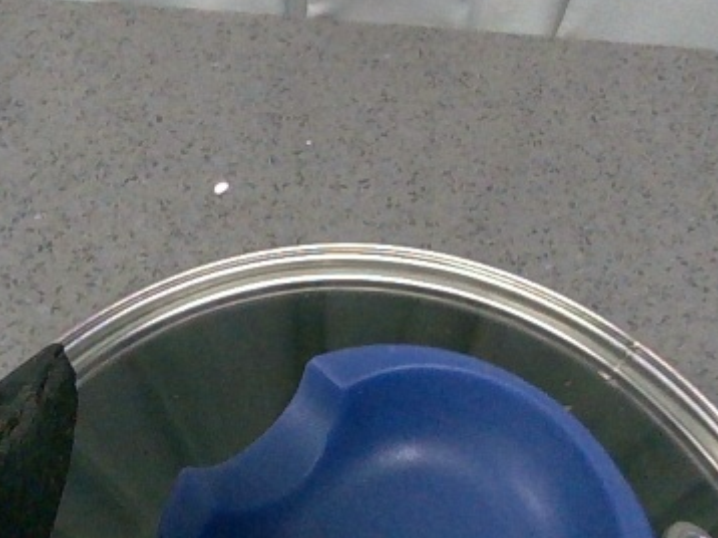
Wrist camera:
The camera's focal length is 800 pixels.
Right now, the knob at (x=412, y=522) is 0.7in from the gripper tips.
